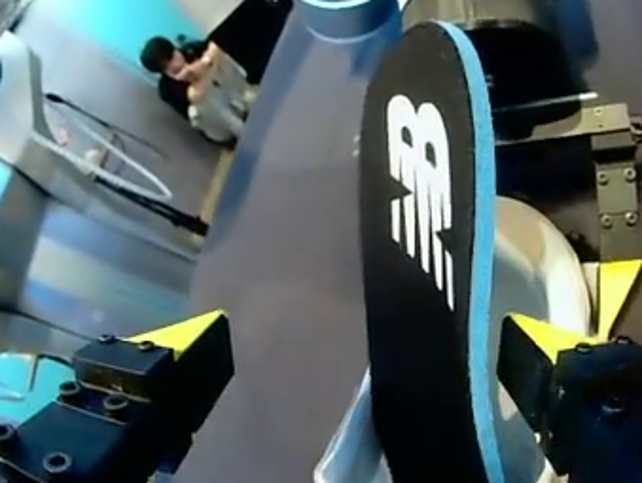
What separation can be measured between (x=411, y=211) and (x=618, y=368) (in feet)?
0.24

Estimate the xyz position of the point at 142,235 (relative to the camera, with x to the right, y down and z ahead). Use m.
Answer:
(-0.375, 0.000, 0.784)

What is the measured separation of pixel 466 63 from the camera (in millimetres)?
91

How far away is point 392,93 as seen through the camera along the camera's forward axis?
0.404ft

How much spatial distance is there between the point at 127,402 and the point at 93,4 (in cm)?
251.0

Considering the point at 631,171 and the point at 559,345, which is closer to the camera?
the point at 559,345

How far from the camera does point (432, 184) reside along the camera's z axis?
0.11m

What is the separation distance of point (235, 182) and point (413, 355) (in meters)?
0.42

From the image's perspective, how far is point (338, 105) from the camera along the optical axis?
402mm

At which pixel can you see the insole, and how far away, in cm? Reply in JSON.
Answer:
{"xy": [417, 317], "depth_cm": 11.8}

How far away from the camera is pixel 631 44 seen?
0.605 feet

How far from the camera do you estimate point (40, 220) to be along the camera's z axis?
577 millimetres

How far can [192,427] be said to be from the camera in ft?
0.30

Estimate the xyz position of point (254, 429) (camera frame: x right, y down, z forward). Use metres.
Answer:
(-0.062, 0.170, 0.329)

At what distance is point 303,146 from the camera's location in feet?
1.37

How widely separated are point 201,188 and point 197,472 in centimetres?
215.2

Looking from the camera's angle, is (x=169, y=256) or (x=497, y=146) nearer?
(x=497, y=146)

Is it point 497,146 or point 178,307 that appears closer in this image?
point 497,146
